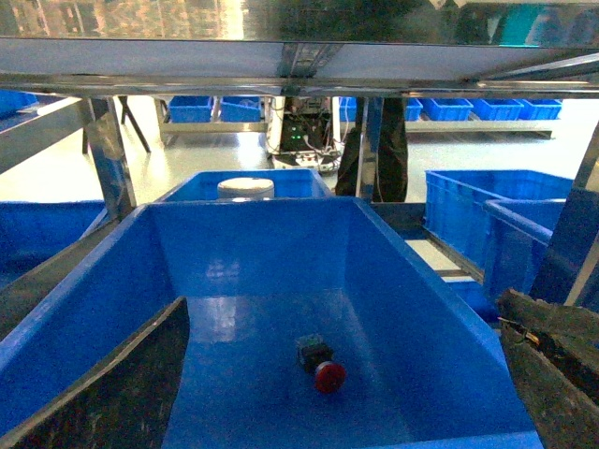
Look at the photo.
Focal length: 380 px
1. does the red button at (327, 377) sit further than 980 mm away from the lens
No
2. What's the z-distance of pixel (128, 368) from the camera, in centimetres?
About 7.4 cm
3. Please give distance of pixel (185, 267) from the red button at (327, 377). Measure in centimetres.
About 31.6 cm
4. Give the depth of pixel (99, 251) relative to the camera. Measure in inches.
About 16.2 in
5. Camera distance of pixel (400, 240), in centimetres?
About 45.0 cm
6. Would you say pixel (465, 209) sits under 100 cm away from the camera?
Yes
